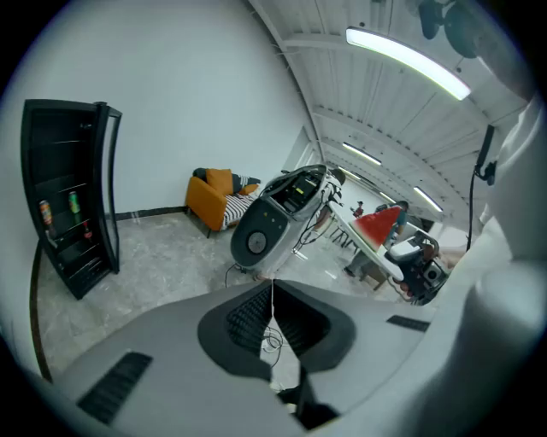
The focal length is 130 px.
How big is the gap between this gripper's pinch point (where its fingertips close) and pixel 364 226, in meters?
0.13

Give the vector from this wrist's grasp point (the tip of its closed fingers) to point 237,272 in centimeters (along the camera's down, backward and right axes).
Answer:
(49.1, -109.3, -37.4)

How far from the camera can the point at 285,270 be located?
1578mm

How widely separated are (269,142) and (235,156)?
0.81 m

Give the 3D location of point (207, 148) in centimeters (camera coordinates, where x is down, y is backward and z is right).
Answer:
(-85.8, -136.3, -81.4)

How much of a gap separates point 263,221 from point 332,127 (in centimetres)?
357.4

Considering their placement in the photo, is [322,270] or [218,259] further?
[322,270]

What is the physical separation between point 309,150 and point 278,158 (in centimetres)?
183.8

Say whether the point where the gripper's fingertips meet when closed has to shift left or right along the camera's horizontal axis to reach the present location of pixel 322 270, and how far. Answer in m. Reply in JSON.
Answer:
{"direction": "right", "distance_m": 0.779}

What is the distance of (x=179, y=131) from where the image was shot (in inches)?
39.02

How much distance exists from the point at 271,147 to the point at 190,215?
6.179 feet

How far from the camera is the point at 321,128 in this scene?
3.18 metres

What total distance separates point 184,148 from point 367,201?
5.11m

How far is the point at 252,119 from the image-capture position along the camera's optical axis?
5.282 feet

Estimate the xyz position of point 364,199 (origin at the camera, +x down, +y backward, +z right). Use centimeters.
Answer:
(-66.4, -397.7, 317.4)

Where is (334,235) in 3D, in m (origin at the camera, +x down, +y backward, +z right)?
(0.491, -3.328, 1.656)

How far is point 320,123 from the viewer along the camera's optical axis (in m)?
2.94

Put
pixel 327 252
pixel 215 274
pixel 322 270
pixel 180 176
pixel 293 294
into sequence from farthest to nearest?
pixel 327 252, pixel 322 270, pixel 180 176, pixel 215 274, pixel 293 294

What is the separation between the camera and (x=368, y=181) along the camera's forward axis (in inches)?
152.58

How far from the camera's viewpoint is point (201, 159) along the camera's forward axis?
1.39 metres

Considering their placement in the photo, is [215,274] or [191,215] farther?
[191,215]

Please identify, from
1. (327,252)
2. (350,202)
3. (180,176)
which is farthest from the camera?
(350,202)

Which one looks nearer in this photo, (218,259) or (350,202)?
(218,259)

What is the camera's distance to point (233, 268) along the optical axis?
4.032ft

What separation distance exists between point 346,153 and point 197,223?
4.39 meters

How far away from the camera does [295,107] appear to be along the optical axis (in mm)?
2090

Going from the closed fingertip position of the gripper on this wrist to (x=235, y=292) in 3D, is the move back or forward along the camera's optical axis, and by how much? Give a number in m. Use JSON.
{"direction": "back", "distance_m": 0.029}
